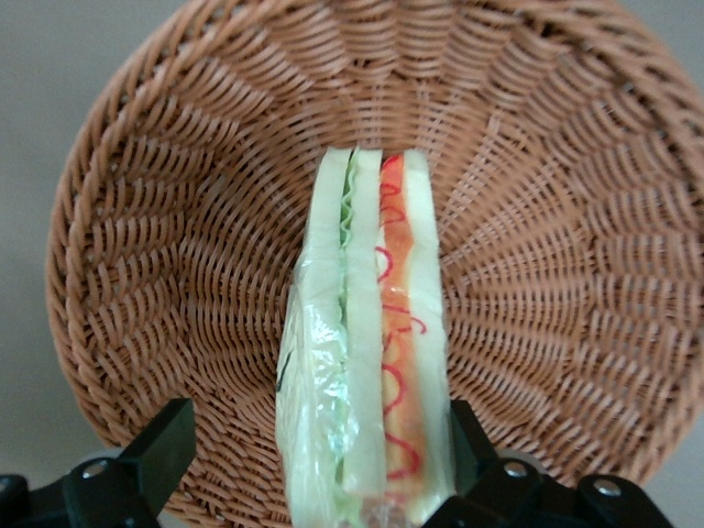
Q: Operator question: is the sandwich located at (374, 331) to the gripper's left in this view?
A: no
